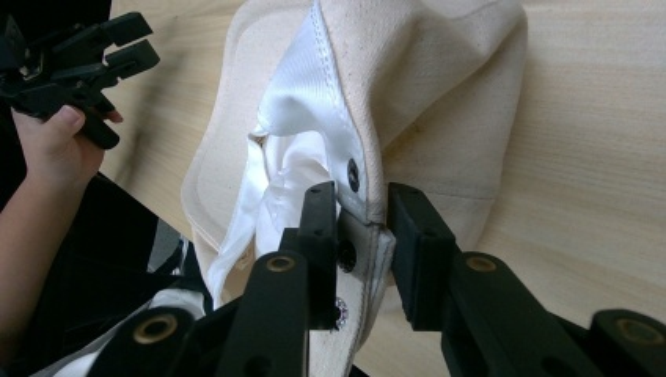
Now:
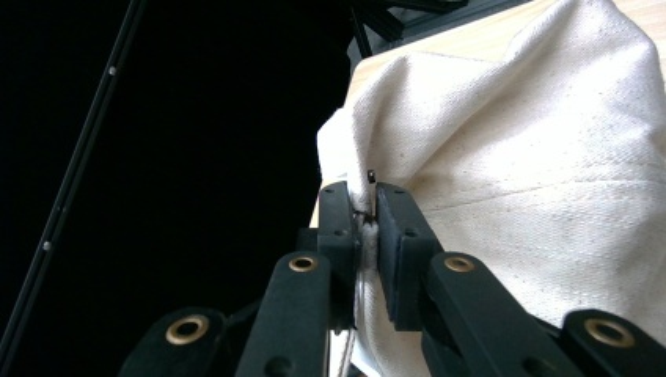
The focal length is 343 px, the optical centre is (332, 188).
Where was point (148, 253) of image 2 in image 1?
out of view
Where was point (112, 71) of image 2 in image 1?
out of view
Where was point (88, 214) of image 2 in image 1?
out of view
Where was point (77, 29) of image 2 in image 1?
out of view
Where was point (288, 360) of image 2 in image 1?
on the gripper
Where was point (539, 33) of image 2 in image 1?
out of view
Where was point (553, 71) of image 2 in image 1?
out of view
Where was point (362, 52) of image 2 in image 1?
out of view
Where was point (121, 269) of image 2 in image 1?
out of view
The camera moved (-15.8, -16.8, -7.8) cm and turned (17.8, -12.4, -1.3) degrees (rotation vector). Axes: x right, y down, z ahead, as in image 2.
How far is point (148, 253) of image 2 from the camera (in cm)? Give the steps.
Match in image 1: out of view, so can't triangulate
Depth by eye: about 108.3 cm
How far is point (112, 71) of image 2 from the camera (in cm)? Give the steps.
Match in image 1: out of view, so can't triangulate
Depth by eye: about 97.7 cm
